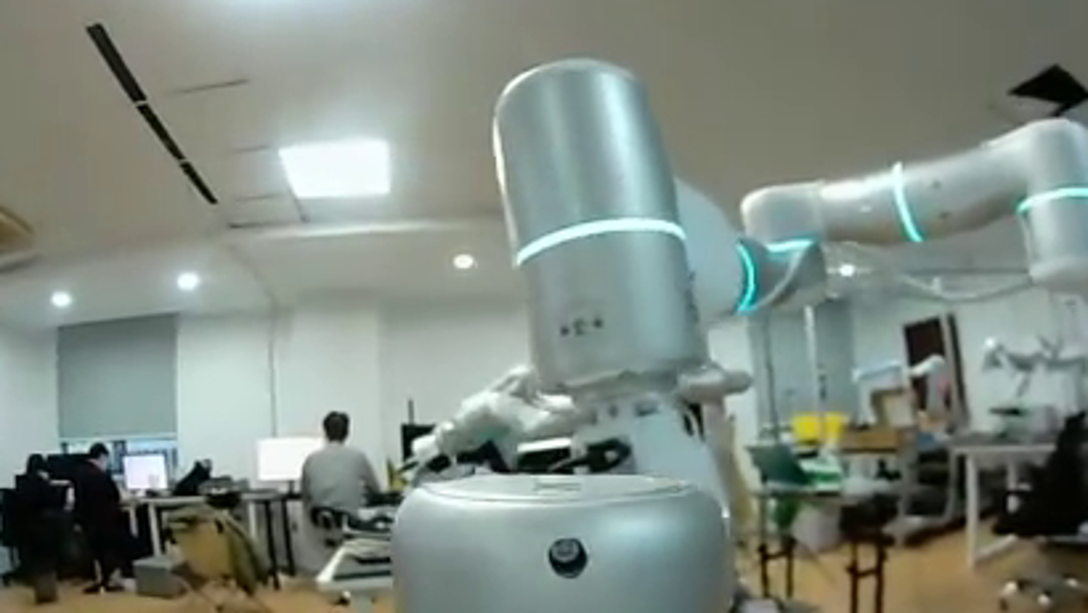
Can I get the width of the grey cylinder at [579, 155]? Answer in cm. I'd estimate 9.0 cm.
